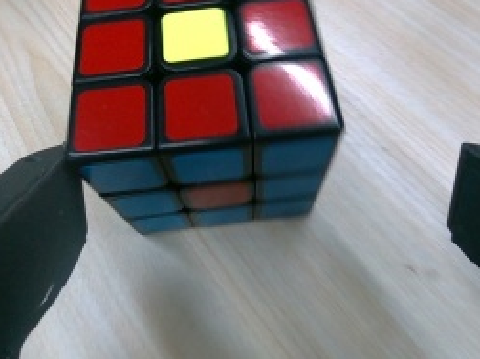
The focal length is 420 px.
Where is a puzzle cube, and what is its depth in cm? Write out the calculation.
Location: (207, 123)
Edge pixels: (72, 105), (328, 77)
Size in the image = sqrt((328 - 72)**2 + (105 - 77)**2) = 258 px
Real size ~ 5.2 cm
Distance = focal length * real size / size in the image = 420 * 5.2 / 258 = 8.5 cm
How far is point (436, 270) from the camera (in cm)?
12.1
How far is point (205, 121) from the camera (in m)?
0.08
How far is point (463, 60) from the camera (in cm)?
15.6
